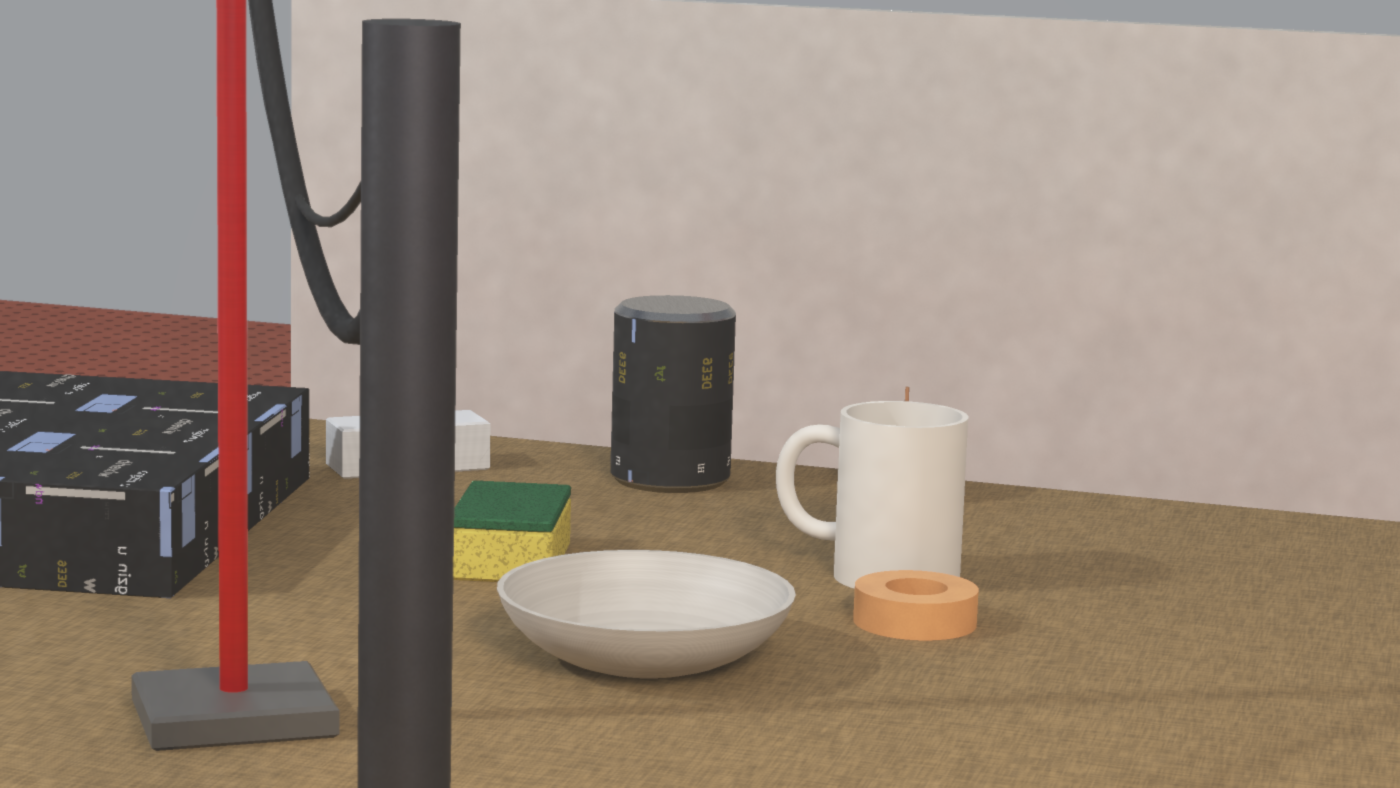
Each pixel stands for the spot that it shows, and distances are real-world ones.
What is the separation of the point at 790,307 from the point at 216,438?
0.672 metres

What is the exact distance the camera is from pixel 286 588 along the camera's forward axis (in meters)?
1.418

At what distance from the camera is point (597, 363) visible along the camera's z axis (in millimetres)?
2128

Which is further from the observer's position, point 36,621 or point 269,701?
point 36,621

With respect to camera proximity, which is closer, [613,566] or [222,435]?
[222,435]

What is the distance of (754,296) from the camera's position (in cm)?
208.2

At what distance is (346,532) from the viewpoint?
60.38 inches

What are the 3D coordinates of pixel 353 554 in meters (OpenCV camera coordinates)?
(-0.189, 0.088, 1.488)

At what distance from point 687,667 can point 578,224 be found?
0.889 meters

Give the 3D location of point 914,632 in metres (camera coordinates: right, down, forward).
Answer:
(0.107, 0.119, 1.361)

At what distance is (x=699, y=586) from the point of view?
1367mm

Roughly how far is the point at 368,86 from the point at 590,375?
52.04 inches

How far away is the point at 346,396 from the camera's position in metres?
2.193

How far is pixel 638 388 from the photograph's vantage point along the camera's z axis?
64.49 inches

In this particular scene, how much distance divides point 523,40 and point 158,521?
799 mm

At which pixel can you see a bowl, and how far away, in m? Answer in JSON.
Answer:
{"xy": [645, 604], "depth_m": 1.365}

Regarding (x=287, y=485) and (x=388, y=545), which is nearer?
(x=388, y=545)

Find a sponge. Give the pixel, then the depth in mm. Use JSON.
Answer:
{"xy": [508, 527], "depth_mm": 1434}

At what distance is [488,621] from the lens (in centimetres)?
137.0
